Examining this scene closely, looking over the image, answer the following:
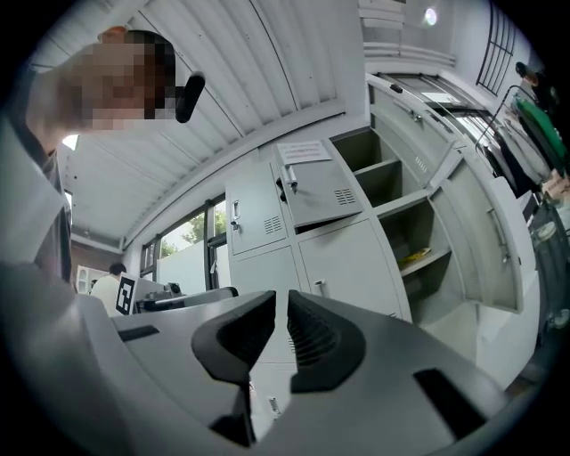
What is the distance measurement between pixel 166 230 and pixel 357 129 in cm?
328.2

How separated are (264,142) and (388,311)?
1.731 m

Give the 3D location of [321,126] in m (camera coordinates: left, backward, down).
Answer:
(-0.414, -1.263, -1.105)

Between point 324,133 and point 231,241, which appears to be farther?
point 324,133

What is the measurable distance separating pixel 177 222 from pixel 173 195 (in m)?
0.651

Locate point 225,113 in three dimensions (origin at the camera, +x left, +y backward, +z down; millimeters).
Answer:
(632, -1133, -1210)

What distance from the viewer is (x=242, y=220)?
600 mm

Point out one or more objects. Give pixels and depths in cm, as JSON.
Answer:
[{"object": "small grey metal locker door", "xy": [314, 189], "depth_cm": 47.0}]

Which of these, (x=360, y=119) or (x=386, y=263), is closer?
(x=386, y=263)

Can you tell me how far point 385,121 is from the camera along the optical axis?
0.404 meters

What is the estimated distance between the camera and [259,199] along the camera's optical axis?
605 mm

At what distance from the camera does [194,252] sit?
5.693 feet

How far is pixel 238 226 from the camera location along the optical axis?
599 mm

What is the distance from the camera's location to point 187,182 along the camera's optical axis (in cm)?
160.5

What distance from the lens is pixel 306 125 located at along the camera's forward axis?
1.321 meters

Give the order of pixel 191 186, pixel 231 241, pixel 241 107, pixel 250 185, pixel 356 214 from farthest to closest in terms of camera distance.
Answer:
1. pixel 191 186
2. pixel 241 107
3. pixel 250 185
4. pixel 231 241
5. pixel 356 214

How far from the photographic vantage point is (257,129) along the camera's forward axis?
4.580ft

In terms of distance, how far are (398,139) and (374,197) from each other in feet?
1.354
